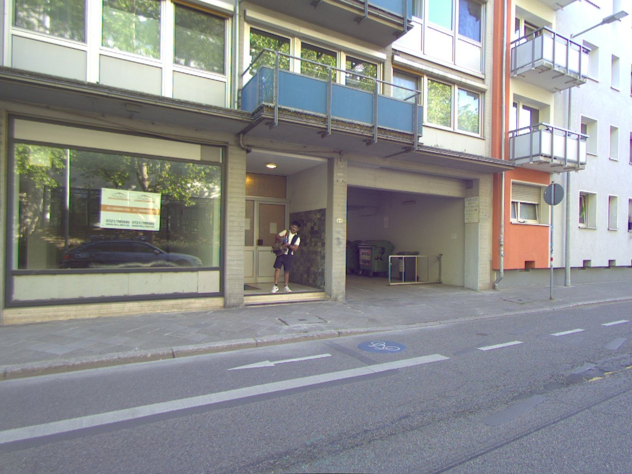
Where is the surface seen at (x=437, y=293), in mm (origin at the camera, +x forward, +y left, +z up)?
(10542, -3351, -1499)

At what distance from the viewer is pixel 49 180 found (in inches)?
446

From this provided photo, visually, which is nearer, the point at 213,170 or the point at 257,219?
the point at 213,170

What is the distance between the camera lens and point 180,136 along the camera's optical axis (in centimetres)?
781

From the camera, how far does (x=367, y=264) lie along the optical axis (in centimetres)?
1526

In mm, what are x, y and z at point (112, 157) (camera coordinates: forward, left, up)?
(7857, 4005, 1517)

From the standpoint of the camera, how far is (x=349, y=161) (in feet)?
33.7

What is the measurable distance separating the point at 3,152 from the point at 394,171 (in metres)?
8.61

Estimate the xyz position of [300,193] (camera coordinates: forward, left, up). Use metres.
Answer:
(10.79, 0.42, 1.15)

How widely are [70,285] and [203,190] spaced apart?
3.46 metres

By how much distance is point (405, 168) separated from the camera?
36.9ft

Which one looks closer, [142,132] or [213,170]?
[142,132]

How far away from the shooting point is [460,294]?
415 inches

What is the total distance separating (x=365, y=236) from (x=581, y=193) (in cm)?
884

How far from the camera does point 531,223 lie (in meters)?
12.9

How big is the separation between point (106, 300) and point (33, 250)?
5457mm

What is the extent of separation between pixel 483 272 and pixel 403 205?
13.9 ft

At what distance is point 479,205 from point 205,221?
8213 mm

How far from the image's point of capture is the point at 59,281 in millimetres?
6979

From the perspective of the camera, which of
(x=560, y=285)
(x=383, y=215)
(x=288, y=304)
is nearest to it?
(x=288, y=304)

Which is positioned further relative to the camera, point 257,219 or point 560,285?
point 560,285

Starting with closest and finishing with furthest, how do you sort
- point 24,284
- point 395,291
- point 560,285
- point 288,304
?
point 24,284
point 288,304
point 395,291
point 560,285

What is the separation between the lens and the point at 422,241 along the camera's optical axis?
14188 millimetres
